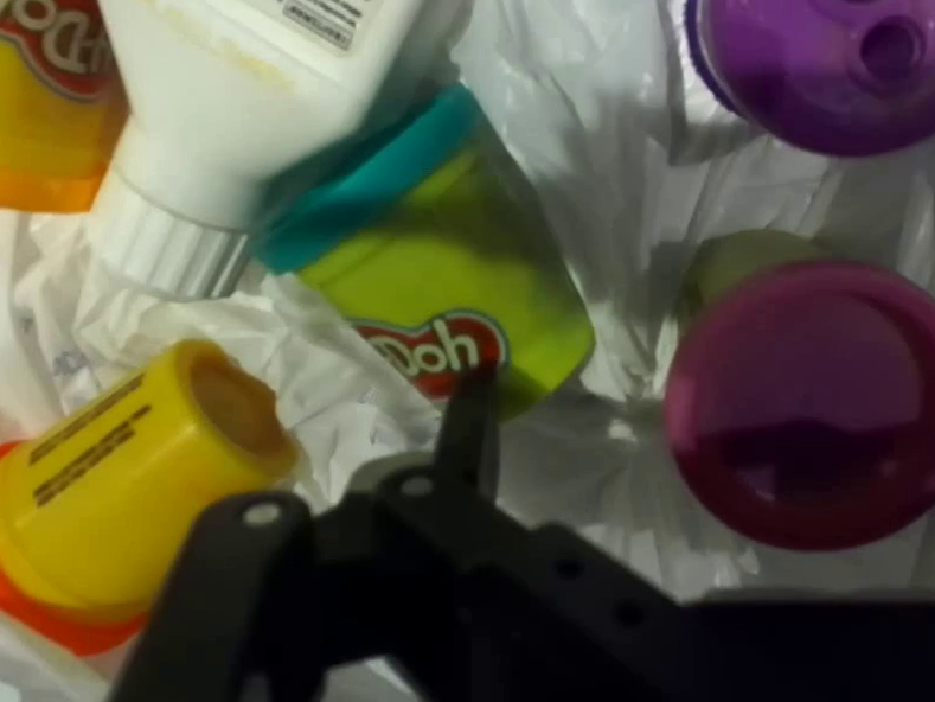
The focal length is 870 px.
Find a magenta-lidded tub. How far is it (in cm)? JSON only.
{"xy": [827, 404], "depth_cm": 14.8}
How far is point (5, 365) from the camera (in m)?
0.194
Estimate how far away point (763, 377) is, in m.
0.147
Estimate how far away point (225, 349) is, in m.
0.195
